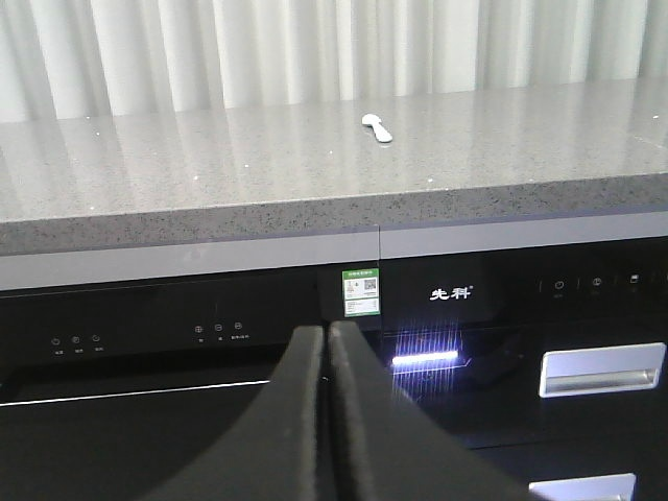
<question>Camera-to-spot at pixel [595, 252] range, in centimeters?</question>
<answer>I'd say 63.6 cm.</answer>
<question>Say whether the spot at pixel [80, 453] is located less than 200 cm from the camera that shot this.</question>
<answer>yes</answer>
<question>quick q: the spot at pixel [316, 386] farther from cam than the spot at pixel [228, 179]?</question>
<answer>no</answer>
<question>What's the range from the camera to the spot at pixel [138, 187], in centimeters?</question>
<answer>It's about 66.5 cm away.</answer>
